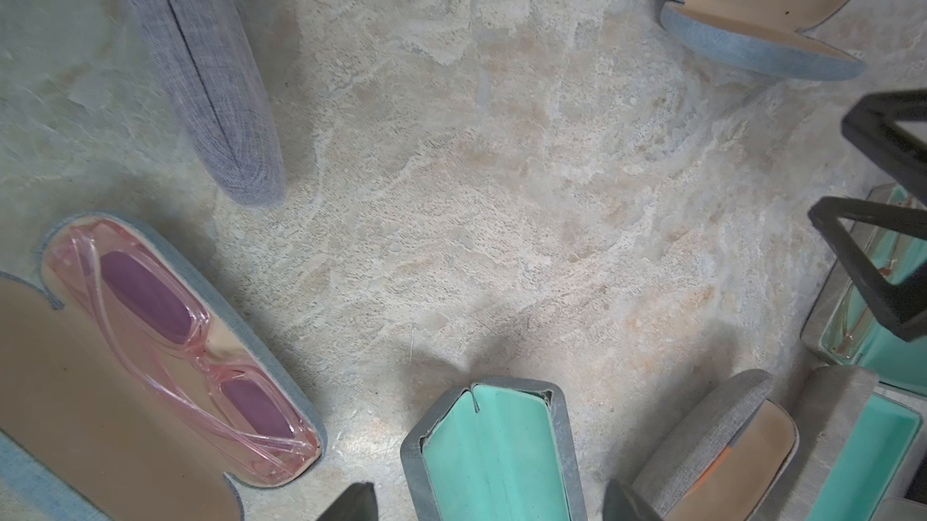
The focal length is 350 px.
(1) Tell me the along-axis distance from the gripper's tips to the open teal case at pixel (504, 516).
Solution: 10 cm
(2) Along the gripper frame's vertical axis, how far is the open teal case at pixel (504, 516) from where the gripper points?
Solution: 17 cm down
